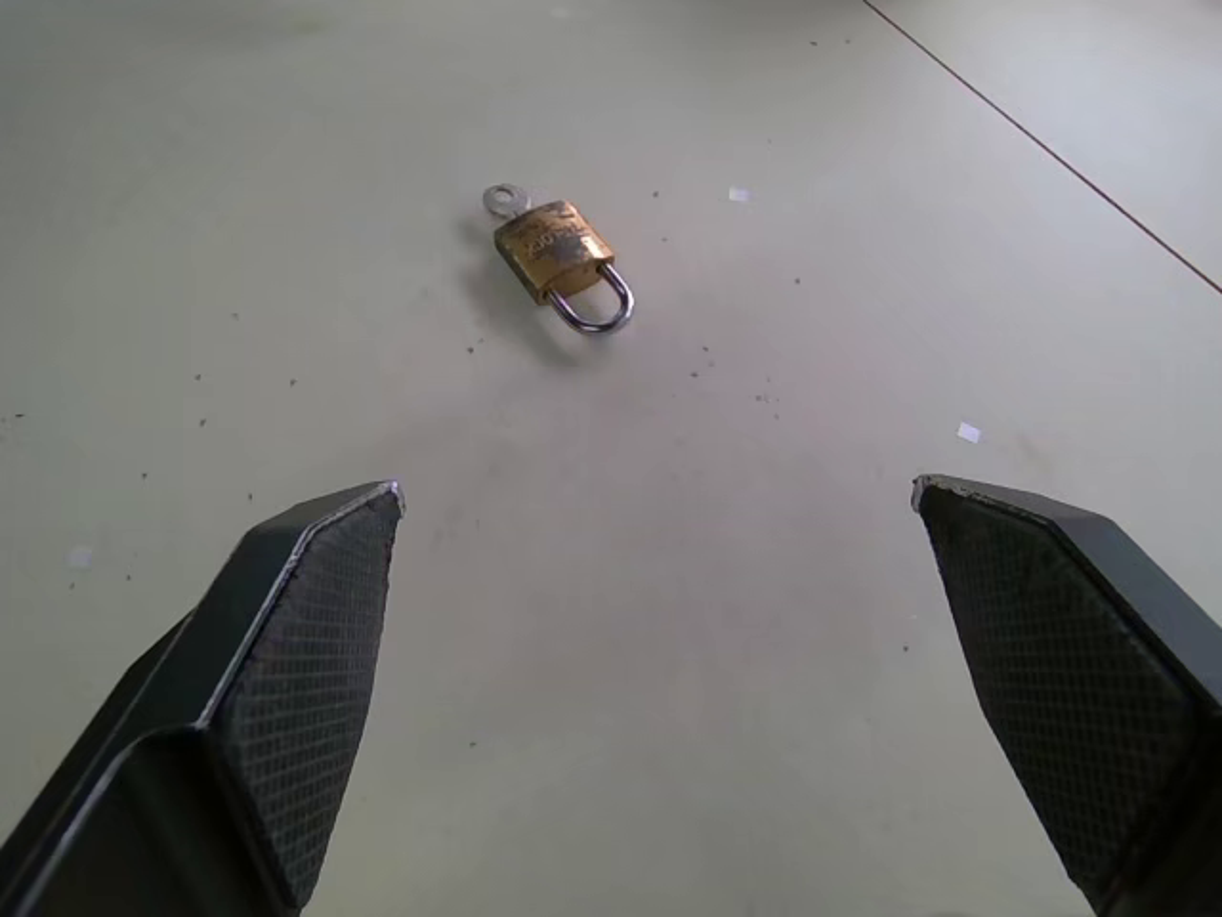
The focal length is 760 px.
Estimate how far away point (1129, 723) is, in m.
0.06
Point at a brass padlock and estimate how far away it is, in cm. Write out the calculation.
Location: (554, 249)
Edges: (525, 285), (590, 226)
Size in pixels = √((590 − 525)² + (285 − 226)²) = 88 px
Actual size ≈ 2.4 cm
Depth = focal length × actual size / size in pixels = 760 × 2.4 / 88 = 20.7 cm
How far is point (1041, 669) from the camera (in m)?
0.07
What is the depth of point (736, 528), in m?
0.17
